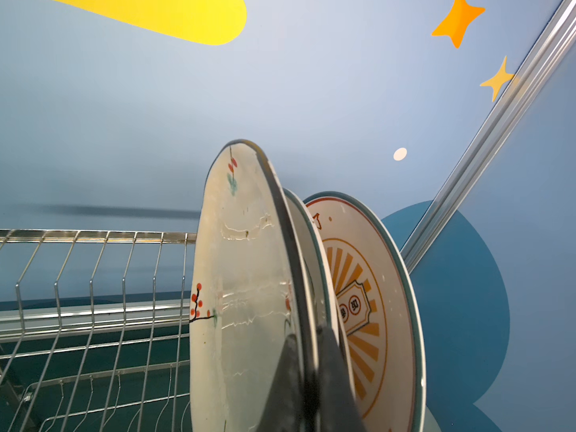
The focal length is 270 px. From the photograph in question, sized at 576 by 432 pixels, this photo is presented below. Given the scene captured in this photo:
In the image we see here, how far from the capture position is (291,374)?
3.01 inches

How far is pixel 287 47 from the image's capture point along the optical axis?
1.045ft

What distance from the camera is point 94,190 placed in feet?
1.23

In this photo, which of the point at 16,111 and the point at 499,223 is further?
the point at 499,223

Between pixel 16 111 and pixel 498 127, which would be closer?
pixel 16 111

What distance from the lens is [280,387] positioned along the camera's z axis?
0.07 meters

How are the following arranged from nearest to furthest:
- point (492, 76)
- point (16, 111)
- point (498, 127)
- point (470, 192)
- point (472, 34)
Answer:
point (16, 111) → point (472, 34) → point (492, 76) → point (498, 127) → point (470, 192)

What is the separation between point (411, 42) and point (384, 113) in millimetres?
96

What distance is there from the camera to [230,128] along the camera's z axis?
367 millimetres

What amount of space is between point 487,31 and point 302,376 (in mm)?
506

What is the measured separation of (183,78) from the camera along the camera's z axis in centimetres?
31.4

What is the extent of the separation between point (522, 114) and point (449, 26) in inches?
9.02

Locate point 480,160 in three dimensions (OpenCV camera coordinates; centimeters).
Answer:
(37.5, -10.1, 50.3)

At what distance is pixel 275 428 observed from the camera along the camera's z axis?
0.208 feet

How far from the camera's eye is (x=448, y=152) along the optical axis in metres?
0.50

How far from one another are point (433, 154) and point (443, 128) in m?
0.05

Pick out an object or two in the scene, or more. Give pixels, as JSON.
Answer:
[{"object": "white plate", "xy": [305, 247]}, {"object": "racked sunburst plate", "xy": [374, 305]}]

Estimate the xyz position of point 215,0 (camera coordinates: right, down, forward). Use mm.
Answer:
(-77, -213, 273)
